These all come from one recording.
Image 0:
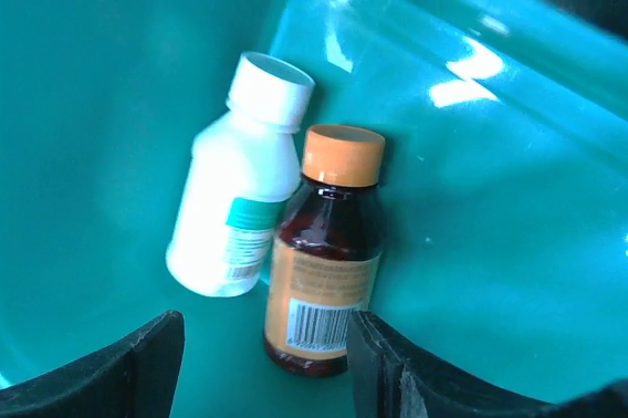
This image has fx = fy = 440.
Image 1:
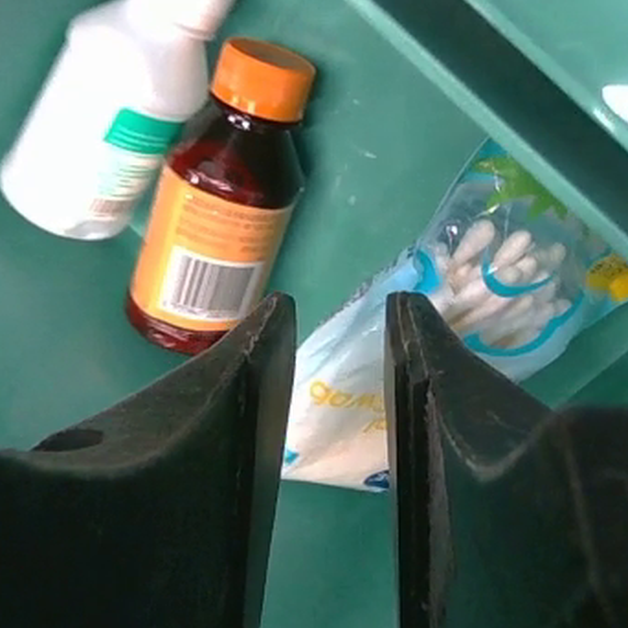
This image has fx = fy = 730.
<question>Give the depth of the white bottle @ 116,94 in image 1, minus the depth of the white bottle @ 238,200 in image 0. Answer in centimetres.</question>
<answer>4.4</answer>
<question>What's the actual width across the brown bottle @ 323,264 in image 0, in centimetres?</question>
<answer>4.1</answer>
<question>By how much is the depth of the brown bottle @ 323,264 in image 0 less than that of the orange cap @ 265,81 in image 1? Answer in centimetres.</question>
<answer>4.6</answer>
